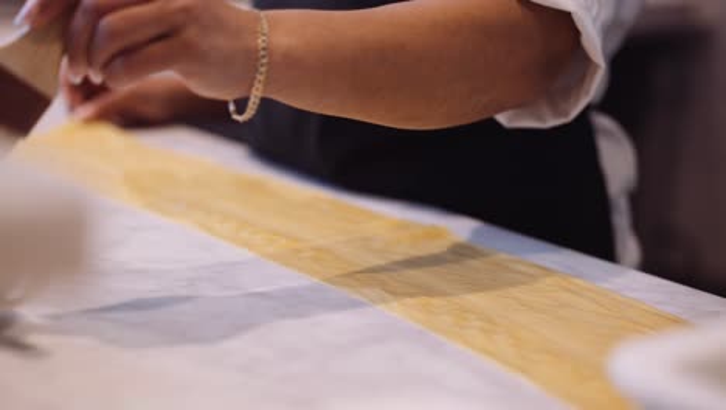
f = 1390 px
Prompt: Actual length of the gold chain bracelet, please.
Response: About 6.3 centimetres.

Prompt: How far away does the gold chain bracelet sit from the point where this was shot?
Response: About 80.2 centimetres.

